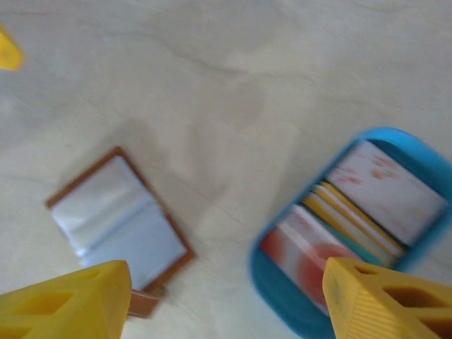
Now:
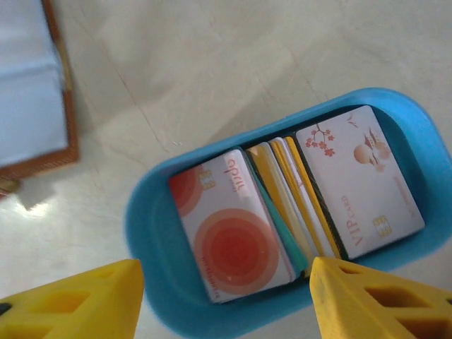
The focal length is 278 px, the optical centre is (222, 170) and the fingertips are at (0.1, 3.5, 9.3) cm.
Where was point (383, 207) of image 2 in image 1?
[411, 201]
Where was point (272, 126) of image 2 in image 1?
[312, 182]
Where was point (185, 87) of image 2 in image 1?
[238, 178]
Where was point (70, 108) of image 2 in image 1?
[175, 224]
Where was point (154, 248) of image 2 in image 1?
[273, 294]
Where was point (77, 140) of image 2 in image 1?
[187, 243]
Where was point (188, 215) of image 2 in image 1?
[284, 262]
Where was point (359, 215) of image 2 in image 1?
[397, 213]
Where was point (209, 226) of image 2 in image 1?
[301, 264]
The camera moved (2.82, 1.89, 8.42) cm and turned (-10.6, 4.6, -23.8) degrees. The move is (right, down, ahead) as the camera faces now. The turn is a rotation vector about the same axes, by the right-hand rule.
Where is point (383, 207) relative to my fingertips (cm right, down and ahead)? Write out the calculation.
Match in image 1: (411, 201)
Lens distortion: small
Without the rotation = (411, 201) rotated by (10.6, -4.6, 23.8) degrees = (360, 215)
Disparity in x = 360 - 383 = -23 px
Pixels from centre = 360 - 222 = 138 px
Depth = (focal length × move right - pixels from centre × move ahead) / disparity = (278 × 2.82 - 138 × 8.42) / (-23) = (783.96 - 1161.96) / (-23) = -378 / (-23) = 16.4 cm
Right of the camera = (x - centre x) × depth / focal length = (383 - 222) × 16.4 / 278 = 9.5 cm
Down from the camera = (y - centre y) × depth / focal length = (207 - 170) × 16.4 / 278 = 2.2 cm
From the fingertips = (right, down, depth) - fingertips = (9.5, 2.2, 16.4) - (0.1, 3.5, 9.3) = (9.4, -1.3, 7.1) cm
If I closed now, would that point be between the fingertips? no
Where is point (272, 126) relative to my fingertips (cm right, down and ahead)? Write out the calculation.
Match in image 1: (312, 182)
Lens distortion: small
Without the rotation = (312, 182) rotated by (10.6, -4.6, 23.8) degrees = (287, 162)
Disparity in y = 162 - 126 = 36 px
Pixels from centre = 162 - 170 = -8 px
Depth = (focal length × move down - pixels from centre × move ahead) / disparity = (278 × 1.89 - (-8) × 8.42) / 36 = (525.42 - (-67.36)) / 36 = 592.78 / 36 = 16.5 cm
Right of the camera = (x - centre x) × depth / focal length = (272 - 222) × 16.5 / 278 = 3.0 cm
Down from the camera = (y - centre y) × depth / focal length = (126 - 170) × 16.5 / 278 = -2.6 cm
From the fingertips = (right, down, depth) - fingertips = (3.0, -2.6, 16.5) - (0.1, 3.5, 9.3) = (2.9, -6.1, 7.2) cm
If I closed now, would that point be between the fingertips? no
